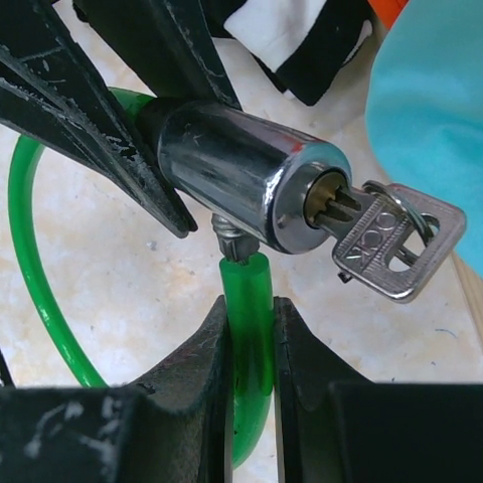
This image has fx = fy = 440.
How wide do my fingers need to spread to hold the key at (370, 216) (centimetres)?
=> 2.4 centimeters
How far into the scene is the cylinder at (237, 160), counting from the camera (centimetres)?
=> 7.7 centimeters
